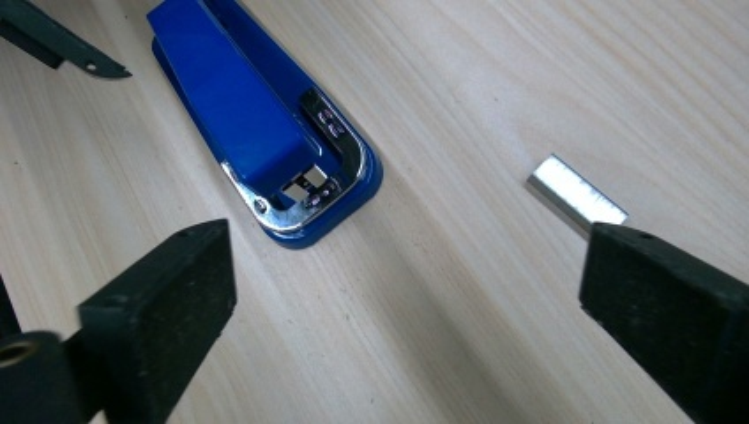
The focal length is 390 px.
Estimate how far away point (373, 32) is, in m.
0.182
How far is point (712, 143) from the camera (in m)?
0.148
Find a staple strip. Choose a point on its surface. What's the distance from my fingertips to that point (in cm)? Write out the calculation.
Where the fingertips would meet: at (404, 234), depth ≈ 11.2 cm
Staple strip: at (576, 193), depth ≈ 14.5 cm
Forward = object depth - fingertip depth = 14.5 - 11.2 = 3.3 cm
Right of the fingertips ≈ 6.8 cm
Down from the fingertips ≈ -1.3 cm
Distance = √(forward² + right² + down²) = √(3.3² + 6.8² + (-1.3)²) = 7.7 cm
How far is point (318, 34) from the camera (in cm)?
18.7
